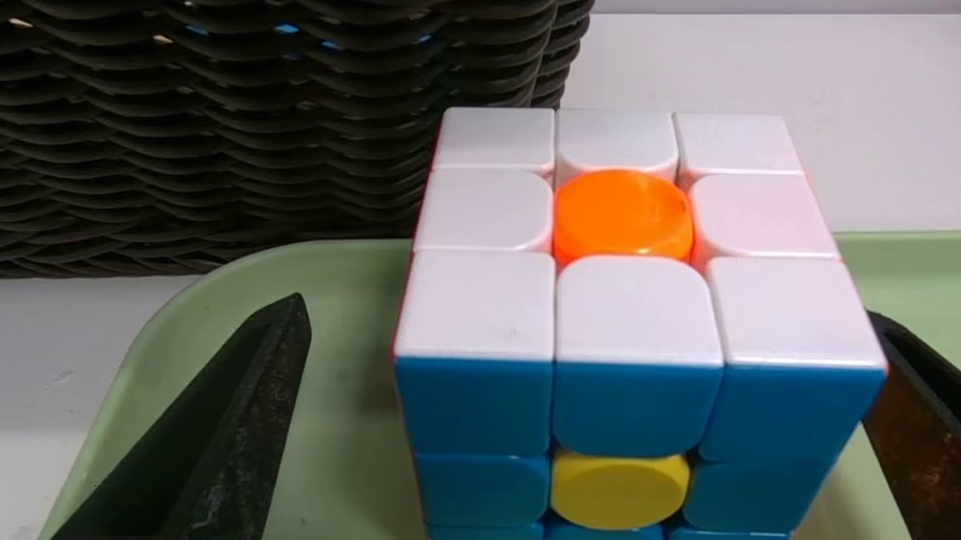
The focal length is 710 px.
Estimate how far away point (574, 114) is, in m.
0.114
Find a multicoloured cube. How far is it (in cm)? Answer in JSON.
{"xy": [640, 361], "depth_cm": 7.9}
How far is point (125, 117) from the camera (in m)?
0.129
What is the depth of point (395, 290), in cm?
16.3
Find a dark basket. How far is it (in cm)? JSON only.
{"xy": [115, 109], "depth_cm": 12.5}
